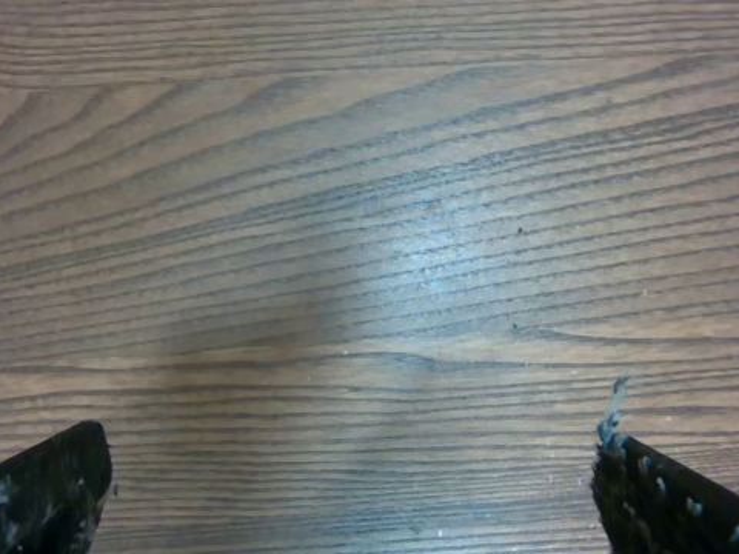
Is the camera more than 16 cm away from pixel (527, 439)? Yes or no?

Yes.

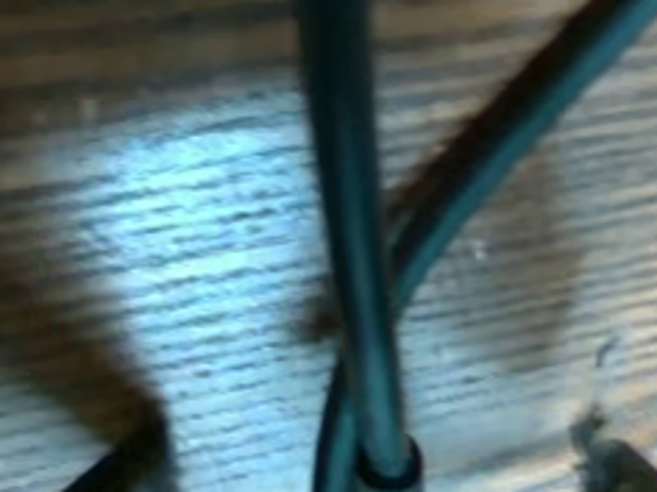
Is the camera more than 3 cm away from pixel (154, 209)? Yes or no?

Yes.

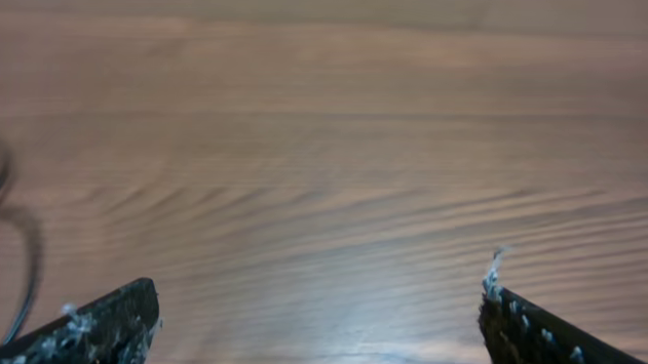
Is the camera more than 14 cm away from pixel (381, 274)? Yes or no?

Yes.

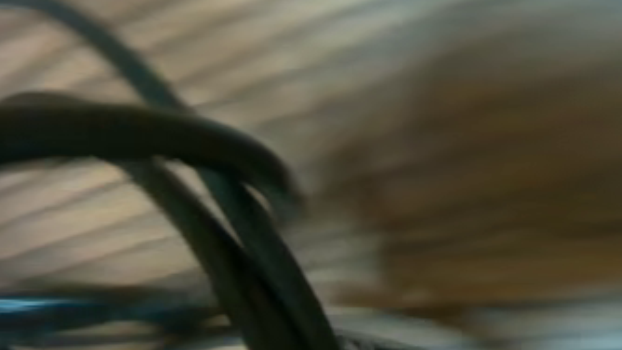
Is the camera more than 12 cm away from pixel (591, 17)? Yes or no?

No.

